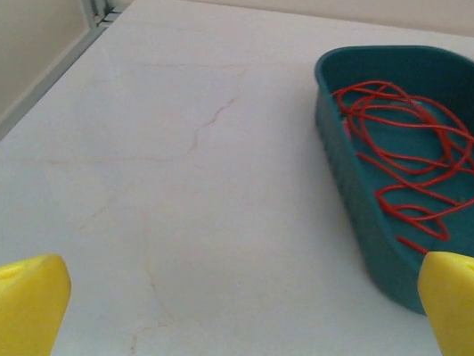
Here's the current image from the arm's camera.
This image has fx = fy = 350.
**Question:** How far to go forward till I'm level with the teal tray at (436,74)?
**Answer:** About 282 millimetres.

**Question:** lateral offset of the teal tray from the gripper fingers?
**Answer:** 199 millimetres right.

